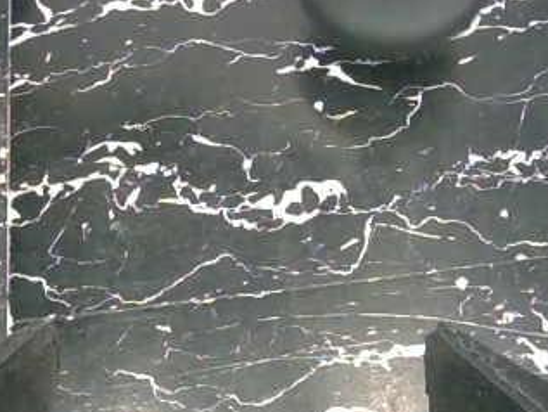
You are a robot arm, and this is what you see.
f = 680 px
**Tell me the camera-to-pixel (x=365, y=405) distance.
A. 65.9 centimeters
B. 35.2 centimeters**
B

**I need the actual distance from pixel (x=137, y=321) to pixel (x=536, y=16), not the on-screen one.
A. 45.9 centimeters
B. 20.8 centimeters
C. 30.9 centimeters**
C

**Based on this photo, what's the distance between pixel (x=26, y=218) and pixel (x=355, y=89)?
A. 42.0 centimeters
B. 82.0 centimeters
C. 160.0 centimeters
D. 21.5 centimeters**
D

